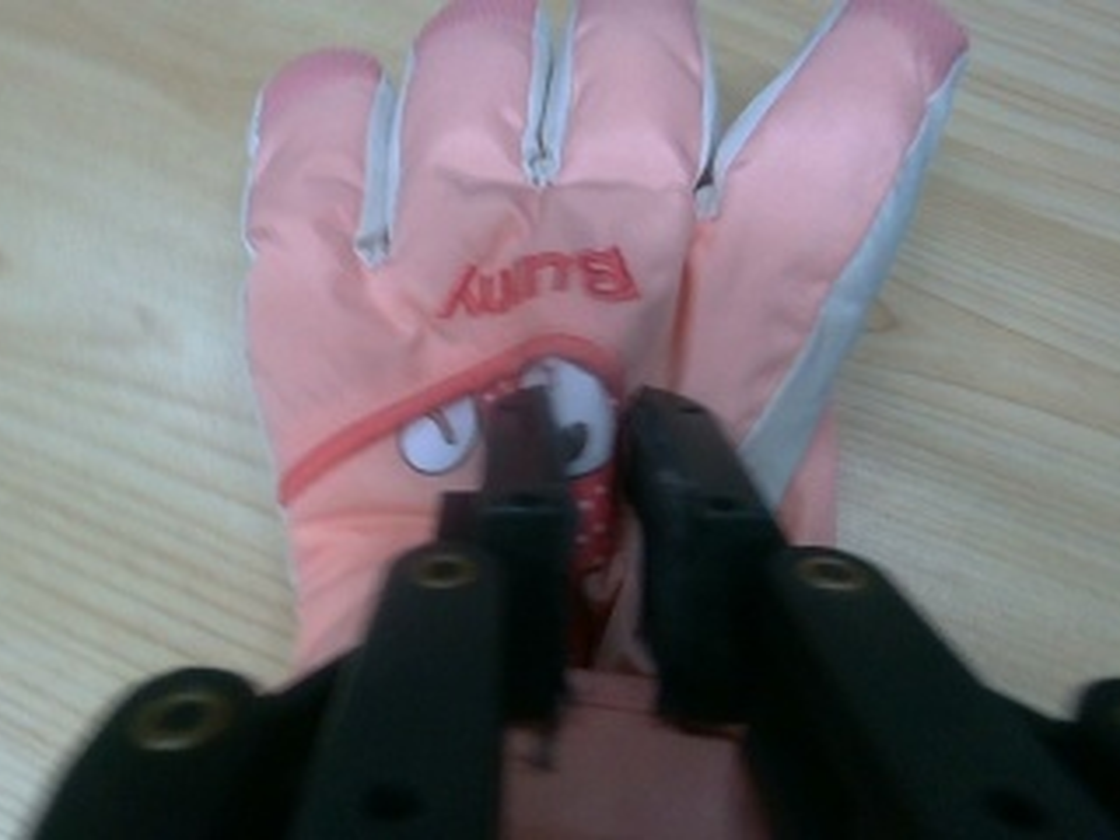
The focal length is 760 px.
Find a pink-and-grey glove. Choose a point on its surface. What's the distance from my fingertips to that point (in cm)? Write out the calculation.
Where the fingertips would meet: pixel (576, 463), depth ≈ 11.2 cm
Pink-and-grey glove: pixel (516, 232), depth ≈ 10.8 cm
Forward = object depth - fingertip depth = 10.8 - 11.2 = -0.4 cm
Right of the fingertips ≈ -0.9 cm
Down from the fingertips ≈ -3.3 cm
Straight-line distance = √(forward² + right² + down²) = √((-0.4)² + (-0.9)² + (-3.3)²) = 3.4 cm
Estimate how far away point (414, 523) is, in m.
0.10
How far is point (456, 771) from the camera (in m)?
0.05
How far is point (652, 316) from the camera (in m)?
0.11
